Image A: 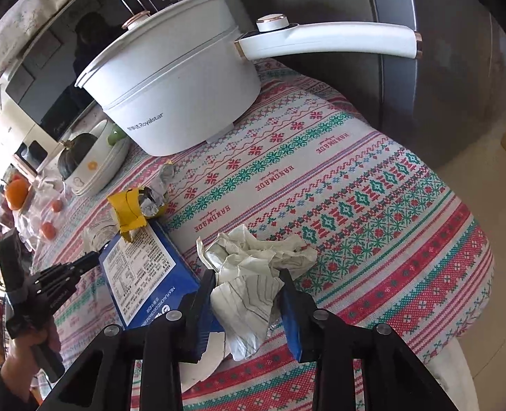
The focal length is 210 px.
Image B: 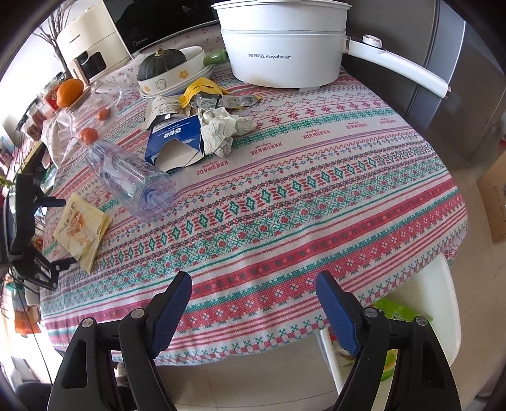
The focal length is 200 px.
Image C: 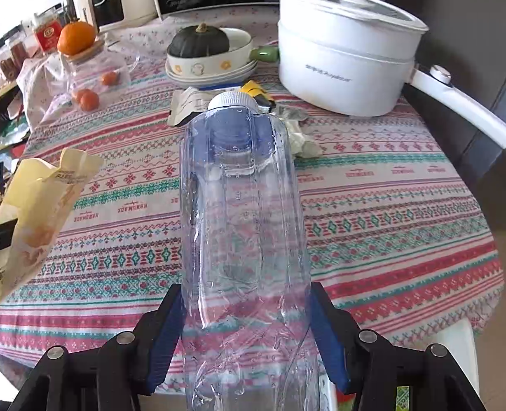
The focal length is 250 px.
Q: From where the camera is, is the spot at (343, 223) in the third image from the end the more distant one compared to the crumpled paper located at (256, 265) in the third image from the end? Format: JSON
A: {"answer": true}
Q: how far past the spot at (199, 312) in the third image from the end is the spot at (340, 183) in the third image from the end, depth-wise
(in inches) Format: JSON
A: {"answer_in": 3.6}
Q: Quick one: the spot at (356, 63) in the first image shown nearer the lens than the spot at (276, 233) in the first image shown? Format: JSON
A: {"answer": false}
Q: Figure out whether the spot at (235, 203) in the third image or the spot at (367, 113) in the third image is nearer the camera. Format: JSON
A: {"answer": "spot at (235, 203) in the third image"}
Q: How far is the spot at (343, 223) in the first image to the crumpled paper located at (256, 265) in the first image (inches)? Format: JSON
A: {"answer_in": 3.1}
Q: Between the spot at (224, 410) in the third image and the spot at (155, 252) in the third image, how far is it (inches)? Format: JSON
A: {"answer_in": 7.8}
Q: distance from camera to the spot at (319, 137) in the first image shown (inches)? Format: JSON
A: {"answer_in": 8.1}
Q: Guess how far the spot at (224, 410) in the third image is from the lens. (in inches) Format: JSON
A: {"answer_in": 3.1}
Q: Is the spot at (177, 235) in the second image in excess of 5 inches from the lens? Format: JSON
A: {"answer": true}
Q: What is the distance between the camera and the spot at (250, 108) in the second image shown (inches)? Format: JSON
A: {"answer_in": 10.6}
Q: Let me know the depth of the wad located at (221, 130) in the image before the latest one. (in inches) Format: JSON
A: {"answer_in": 7.6}
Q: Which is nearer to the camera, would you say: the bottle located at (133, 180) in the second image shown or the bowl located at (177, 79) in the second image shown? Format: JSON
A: {"answer": "bottle"}
